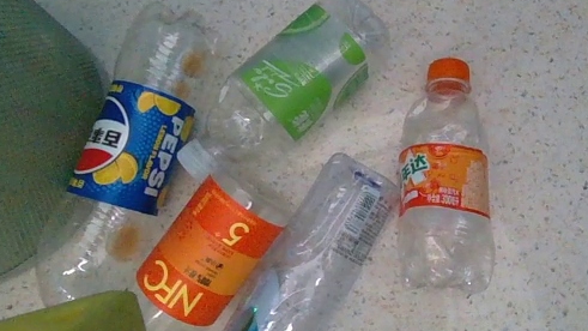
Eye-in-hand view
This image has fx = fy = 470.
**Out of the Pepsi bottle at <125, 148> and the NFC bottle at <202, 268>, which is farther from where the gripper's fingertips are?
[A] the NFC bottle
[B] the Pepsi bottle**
B

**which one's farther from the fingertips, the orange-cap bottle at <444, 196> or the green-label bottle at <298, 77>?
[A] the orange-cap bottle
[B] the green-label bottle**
B

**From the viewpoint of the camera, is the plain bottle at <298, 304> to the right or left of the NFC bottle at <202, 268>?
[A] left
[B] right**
B

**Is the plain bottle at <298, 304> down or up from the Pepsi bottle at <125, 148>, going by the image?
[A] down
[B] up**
A

